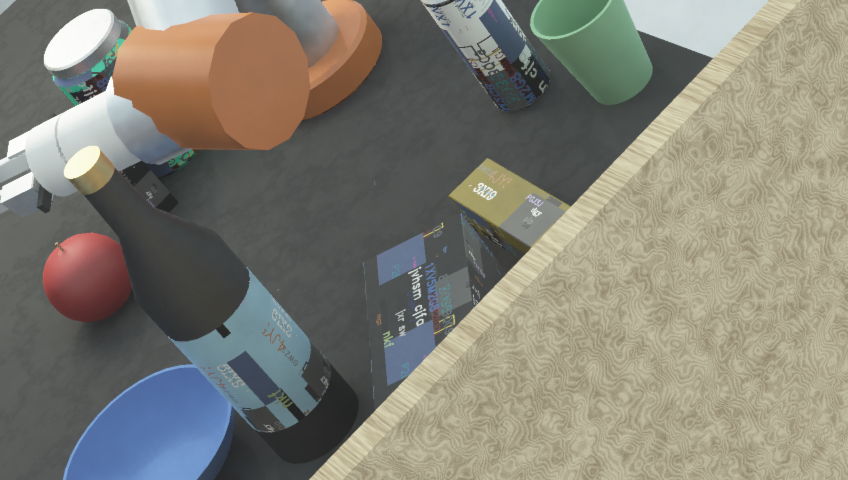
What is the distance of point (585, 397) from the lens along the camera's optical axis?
117.0 centimetres

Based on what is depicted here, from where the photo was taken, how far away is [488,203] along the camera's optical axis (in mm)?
1650

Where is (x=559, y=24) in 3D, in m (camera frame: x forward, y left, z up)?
(1.724, -0.108, 0.173)

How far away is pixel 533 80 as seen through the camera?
69.54 inches

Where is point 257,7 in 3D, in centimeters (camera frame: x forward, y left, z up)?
(189.3, 14.6, 20.4)

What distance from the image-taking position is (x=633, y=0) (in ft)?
10.97

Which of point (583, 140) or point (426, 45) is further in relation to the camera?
point (426, 45)

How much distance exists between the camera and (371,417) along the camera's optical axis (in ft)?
3.67

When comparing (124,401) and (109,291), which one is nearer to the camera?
(124,401)

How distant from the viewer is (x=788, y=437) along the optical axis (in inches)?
49.77

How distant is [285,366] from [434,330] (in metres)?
0.14

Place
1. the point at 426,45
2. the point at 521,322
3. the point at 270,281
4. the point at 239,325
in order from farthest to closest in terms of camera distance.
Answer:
the point at 426,45 > the point at 270,281 > the point at 239,325 > the point at 521,322

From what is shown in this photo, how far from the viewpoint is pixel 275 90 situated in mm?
1560

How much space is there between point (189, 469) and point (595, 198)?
2.105 feet

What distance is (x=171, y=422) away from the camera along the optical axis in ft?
5.68

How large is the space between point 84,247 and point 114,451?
21.7 cm

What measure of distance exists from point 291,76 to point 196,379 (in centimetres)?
28.4
